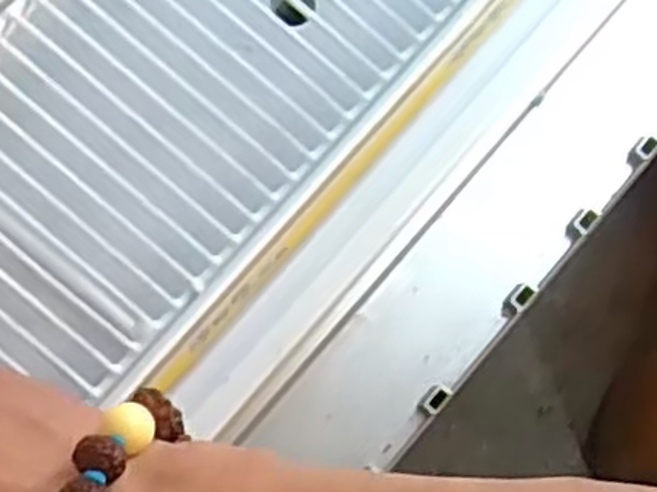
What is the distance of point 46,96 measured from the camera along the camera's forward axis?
0.406m

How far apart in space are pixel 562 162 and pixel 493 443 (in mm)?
261

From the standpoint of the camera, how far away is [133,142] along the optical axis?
404 millimetres

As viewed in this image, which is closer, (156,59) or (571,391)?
(156,59)

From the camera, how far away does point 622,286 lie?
708mm

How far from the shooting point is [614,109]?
1.656ft

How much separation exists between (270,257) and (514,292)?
14.1 cm

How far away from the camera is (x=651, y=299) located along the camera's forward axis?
2.330 feet

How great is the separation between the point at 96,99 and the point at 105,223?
0.050 metres

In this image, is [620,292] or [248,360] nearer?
[248,360]

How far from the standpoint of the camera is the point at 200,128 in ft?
1.330

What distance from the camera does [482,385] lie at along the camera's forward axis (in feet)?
2.272

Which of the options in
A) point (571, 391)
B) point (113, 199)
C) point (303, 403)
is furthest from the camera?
point (571, 391)

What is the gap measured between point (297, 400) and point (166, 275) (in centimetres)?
11.1

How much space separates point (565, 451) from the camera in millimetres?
679

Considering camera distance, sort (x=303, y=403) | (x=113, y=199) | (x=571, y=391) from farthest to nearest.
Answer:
(x=571, y=391) > (x=303, y=403) > (x=113, y=199)

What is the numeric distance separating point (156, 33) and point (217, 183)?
0.067 metres

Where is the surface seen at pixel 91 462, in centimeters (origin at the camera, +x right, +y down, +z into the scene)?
(-6.6, 6.1, 28.4)

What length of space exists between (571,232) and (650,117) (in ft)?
0.242

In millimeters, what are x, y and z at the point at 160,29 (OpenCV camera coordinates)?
(-65, -84, 416)

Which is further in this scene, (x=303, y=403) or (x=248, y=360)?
(x=303, y=403)

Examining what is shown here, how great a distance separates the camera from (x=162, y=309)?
38.3cm

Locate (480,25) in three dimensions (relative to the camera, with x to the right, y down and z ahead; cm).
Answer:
(6.2, -8.7, 41.0)
